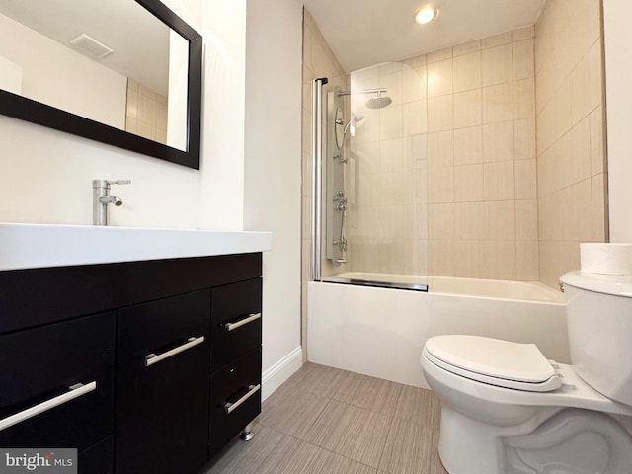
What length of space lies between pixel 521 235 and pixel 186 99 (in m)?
2.45

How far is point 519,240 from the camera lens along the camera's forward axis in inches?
80.9

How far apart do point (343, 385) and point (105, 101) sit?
5.91ft

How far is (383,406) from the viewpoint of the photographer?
1380 millimetres

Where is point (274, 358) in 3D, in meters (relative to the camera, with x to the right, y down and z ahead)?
(-0.24, 0.69, 1.50)

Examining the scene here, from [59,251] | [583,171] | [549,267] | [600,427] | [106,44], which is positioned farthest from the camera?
[549,267]

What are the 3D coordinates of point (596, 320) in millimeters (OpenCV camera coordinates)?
(853, 253, 803)

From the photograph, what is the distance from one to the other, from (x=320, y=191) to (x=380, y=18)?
4.35ft

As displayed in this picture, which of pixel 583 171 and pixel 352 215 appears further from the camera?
pixel 352 215

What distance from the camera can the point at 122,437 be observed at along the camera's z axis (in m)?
0.65

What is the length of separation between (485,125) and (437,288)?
4.57 ft

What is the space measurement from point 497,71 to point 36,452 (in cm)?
310

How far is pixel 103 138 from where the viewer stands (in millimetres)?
962

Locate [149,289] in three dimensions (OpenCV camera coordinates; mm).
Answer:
(-447, 142, 709)

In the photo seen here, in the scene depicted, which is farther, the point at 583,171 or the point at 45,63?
the point at 583,171

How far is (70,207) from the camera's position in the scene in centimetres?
89

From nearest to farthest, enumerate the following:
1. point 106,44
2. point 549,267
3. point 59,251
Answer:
point 59,251
point 106,44
point 549,267

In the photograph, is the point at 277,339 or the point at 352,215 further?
the point at 352,215

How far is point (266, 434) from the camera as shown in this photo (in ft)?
3.83

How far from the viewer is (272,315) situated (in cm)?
149

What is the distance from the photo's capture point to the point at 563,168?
1.58 m

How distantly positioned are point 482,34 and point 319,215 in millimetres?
1949

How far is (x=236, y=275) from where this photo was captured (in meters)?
1.01
